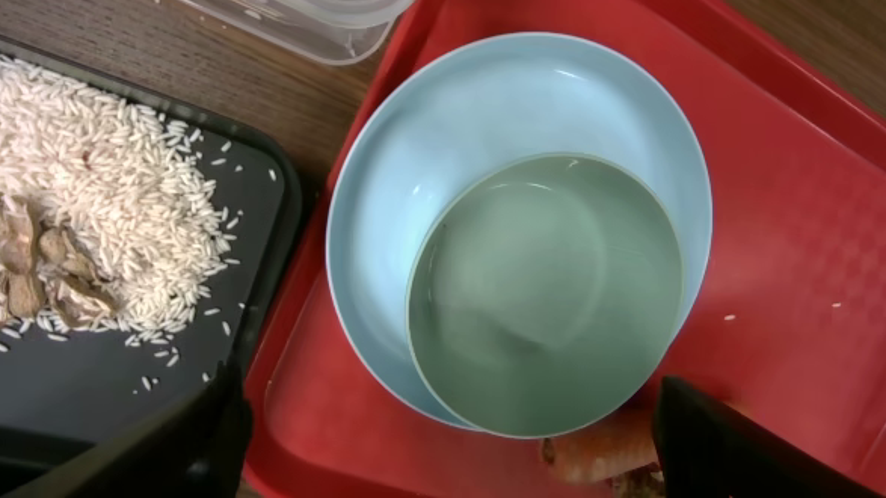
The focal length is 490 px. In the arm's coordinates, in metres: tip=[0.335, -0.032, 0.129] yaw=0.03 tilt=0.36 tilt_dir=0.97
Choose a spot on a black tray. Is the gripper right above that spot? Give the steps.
Black tray: at (44, 412)
Spot straight below the gripper: (387, 252)
Error right in the picture ≈ -0.148 m
Error up in the picture ≈ -0.066 m
Picture right, in the arm's axes = (cos(yaw), sin(yaw)) = (cos(0.03), sin(0.03)) = (1.000, 0.030)
Picture up, in the arm's axes = (-sin(yaw), cos(yaw)) = (-0.030, 1.000)
Move = error right * picture right + error up * picture up = -0.148 * (1.000, 0.030) + (-0.066) * (-0.030, 1.000) = (-0.146, -0.070) m
Target = tip + move = (0.335, -0.032) + (-0.146, -0.070) = (0.189, -0.102) m
Length of the move = sqrt((-0.146)^2 + (-0.070)^2) = 0.162 m
Lined up (within 0.02 m)? 0.162 >= 0.02, so no
